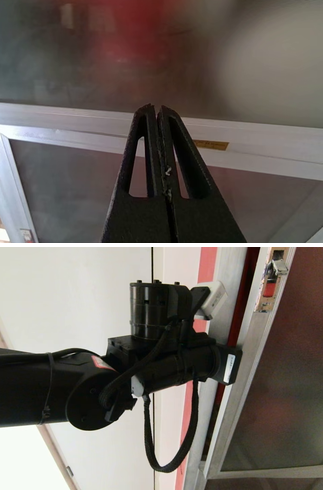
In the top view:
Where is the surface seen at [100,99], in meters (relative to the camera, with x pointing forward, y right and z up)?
(0.358, -0.081, 0.029)

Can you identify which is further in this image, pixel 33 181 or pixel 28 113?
pixel 33 181

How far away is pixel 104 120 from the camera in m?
0.371

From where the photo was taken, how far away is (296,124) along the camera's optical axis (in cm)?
38.1

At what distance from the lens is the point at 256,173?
1.393 ft

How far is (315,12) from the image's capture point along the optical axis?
0.959 ft

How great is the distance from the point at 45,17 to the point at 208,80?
19.7cm

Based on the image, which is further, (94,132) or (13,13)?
(94,132)

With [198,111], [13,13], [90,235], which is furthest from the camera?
[90,235]

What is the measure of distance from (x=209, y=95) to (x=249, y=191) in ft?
0.641

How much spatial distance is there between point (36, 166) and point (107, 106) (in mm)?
183

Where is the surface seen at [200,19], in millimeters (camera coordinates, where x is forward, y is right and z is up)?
(291, 38, 105)

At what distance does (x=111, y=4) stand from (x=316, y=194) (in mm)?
415

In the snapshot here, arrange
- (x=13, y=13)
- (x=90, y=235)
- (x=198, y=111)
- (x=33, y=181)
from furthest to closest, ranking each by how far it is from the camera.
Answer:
(x=90, y=235) > (x=33, y=181) > (x=198, y=111) > (x=13, y=13)

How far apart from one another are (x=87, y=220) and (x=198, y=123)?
0.327 metres

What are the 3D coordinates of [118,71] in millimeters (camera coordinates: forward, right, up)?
(333, -53, 61)

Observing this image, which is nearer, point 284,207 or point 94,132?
point 94,132

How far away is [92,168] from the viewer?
1.441 ft

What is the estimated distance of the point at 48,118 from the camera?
372mm

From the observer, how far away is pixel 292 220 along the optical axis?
1.681 ft

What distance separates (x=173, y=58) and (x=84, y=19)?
0.349 feet

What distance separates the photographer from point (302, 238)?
0.554 m

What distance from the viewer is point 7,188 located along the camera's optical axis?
0.487 meters
